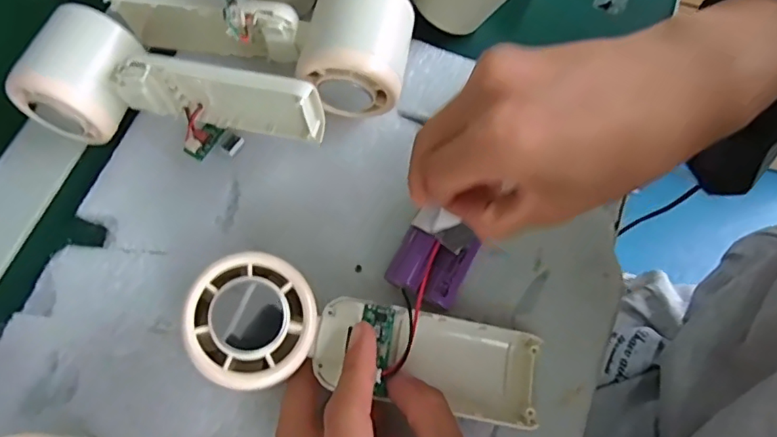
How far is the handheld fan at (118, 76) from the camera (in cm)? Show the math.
Edges: (30, 41), (320, 142)
Real size ≈ 16.2 cm
Size in pixels = √((320 − 30)² + (142 − 41)²) = 307 px
Focal length ≈ 540 px
Distance from the camera = focal length × real size ÷ size in pixels = 540 × 16.2 ÷ 307 = 28.5 cm
